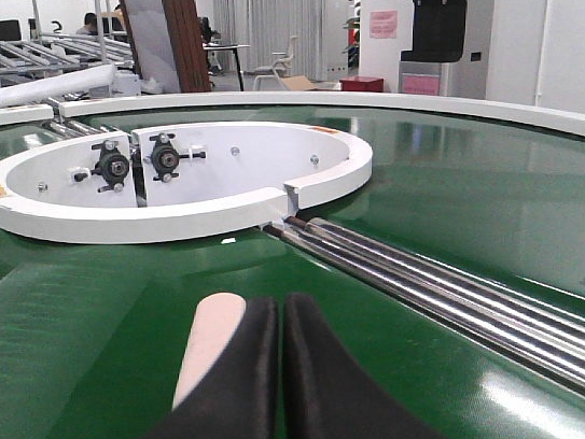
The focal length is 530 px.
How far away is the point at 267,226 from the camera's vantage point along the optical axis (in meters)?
0.693

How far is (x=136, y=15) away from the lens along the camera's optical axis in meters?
2.178

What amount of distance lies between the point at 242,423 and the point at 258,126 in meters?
1.106

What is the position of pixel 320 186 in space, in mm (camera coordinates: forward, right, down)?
(733, 39, -46)

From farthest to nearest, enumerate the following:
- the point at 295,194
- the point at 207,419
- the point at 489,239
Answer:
the point at 295,194 → the point at 489,239 → the point at 207,419

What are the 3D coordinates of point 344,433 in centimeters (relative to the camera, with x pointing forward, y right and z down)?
(6.8, 0.6, 2.7)

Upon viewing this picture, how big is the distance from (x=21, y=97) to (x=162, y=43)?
58.0 cm

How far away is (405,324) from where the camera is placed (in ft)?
1.545

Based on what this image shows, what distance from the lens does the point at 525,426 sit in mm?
356

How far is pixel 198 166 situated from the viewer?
1.162 meters

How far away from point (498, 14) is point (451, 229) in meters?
3.167

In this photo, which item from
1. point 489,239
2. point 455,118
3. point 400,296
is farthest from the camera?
point 455,118

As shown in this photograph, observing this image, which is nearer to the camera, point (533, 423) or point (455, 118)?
point (533, 423)

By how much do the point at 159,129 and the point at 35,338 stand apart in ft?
2.420

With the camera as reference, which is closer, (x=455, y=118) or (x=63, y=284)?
(x=63, y=284)

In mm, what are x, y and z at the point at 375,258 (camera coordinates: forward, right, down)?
(595, 92, 43)

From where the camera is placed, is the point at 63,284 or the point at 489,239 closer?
the point at 63,284

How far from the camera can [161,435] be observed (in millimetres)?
68

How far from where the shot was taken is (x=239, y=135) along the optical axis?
1156 mm

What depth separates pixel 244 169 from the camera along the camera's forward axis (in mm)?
1163

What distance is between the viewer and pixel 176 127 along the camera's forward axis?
1.143 m

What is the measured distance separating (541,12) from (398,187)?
2903mm

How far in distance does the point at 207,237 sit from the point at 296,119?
0.842 metres
